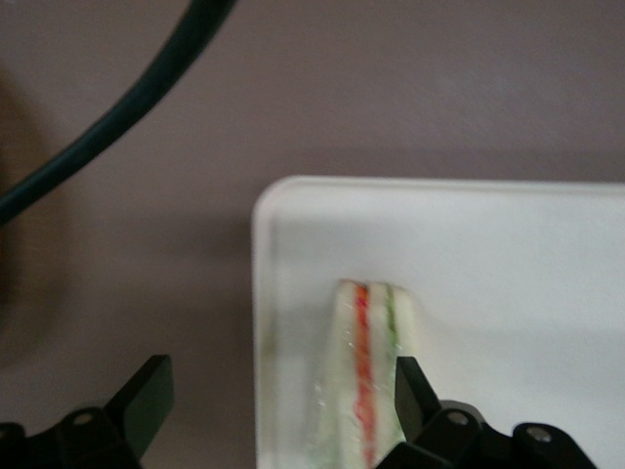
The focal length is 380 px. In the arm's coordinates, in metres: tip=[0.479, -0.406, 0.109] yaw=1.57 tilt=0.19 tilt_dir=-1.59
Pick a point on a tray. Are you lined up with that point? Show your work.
Tray: pixel (508, 254)
Where the gripper would land: (325, 289)
Error right in the picture ≈ 0.119 m
Error up in the picture ≈ 0.028 m
Picture right, in the arm's axes = (cos(yaw), sin(yaw)) = (cos(1.57), sin(1.57)) = (0.001, 1.000)
Picture up, in the arm's axes = (-sin(yaw), cos(yaw)) = (-1.000, 0.001)
Move = error right * picture right + error up * picture up = 0.119 * (0.001, 1.000) + 0.028 * (-1.000, 0.001) = (-0.028, 0.119) m
Goal = tip + move = (0.479, -0.406) + (-0.028, 0.119) = (0.451, -0.287) m
Distance to move = sqrt((-0.028)^2 + 0.119^2) = 0.122 m
Lined up (within 0.02 m)? 0.122 >= 0.02, so no
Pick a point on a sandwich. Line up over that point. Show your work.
Sandwich: pixel (364, 371)
Where the gripper would land: (325, 289)
Error right in the picture ≈ 0.030 m
Error up in the picture ≈ -0.037 m
Picture right, in the arm's axes = (cos(yaw), sin(yaw)) = (cos(1.57), sin(1.57)) = (0.001, 1.000)
Picture up, in the arm's axes = (-sin(yaw), cos(yaw)) = (-1.000, 0.001)
Move = error right * picture right + error up * picture up = 0.030 * (0.001, 1.000) + (-0.037) * (-1.000, 0.001) = (0.037, 0.030) m
Goal = tip + move = (0.479, -0.406) + (0.037, 0.030) = (0.516, -0.376) m
Distance to move = sqrt(0.037^2 + 0.030^2) = 0.048 m
Lined up to begin with (within 0.02 m)? 0.048 >= 0.02, so no
